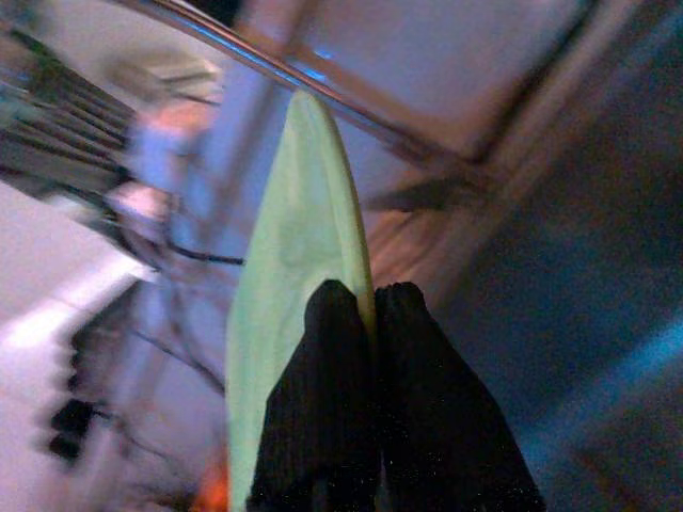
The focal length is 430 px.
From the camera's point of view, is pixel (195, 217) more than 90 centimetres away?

No

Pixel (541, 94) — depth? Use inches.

11.2 inches

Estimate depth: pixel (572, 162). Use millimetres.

272 millimetres

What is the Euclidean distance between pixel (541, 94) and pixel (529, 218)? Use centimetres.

8.3 centimetres

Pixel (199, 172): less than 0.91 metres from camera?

Yes

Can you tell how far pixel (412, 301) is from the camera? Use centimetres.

8.2 centimetres

